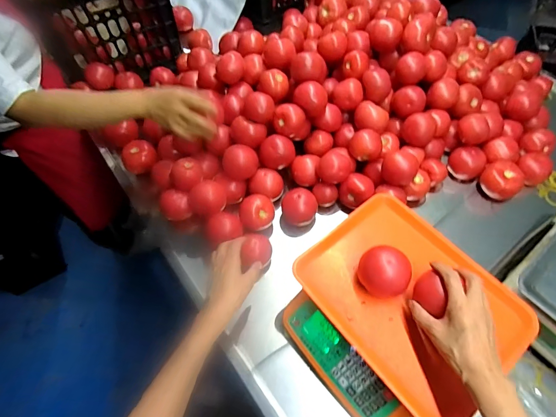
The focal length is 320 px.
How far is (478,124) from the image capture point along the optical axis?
0.665m

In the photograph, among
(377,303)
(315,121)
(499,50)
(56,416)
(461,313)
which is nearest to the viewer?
(461,313)

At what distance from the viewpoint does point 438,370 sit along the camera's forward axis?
423 millimetres

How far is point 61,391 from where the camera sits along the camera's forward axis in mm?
1207

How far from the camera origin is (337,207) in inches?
27.96

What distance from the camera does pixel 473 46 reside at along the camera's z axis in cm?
80.4

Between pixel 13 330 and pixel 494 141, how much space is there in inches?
72.31

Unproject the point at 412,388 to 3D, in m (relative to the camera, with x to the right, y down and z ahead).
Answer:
(0.178, 0.238, 0.420)

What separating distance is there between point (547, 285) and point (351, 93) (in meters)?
0.499

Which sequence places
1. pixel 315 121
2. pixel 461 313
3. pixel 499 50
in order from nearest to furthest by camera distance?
pixel 461 313, pixel 315 121, pixel 499 50

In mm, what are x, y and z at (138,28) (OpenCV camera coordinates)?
(-362, -467, 820)

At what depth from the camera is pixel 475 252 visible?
1.072m

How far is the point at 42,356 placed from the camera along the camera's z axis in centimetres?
121.4

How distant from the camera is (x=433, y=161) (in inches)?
27.14

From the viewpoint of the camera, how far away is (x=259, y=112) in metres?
0.639

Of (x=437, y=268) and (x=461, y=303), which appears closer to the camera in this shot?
(x=461, y=303)

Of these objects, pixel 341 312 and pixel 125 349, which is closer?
pixel 341 312

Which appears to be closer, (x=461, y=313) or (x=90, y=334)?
(x=461, y=313)

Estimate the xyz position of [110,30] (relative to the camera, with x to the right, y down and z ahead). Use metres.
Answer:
(-0.414, -0.439, 0.781)

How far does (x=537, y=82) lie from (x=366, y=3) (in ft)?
1.573

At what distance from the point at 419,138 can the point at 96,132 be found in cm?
75.5

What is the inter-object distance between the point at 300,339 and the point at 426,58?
633mm

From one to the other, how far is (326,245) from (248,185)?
246 mm
